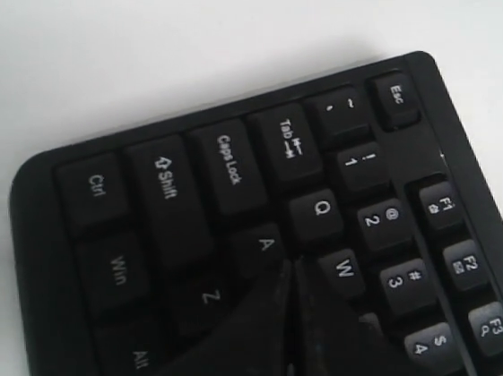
Q1. Give the straight-line distance between the keyboard at <148, 227> and the tool tip. [mm] Just the number.
A1. 46

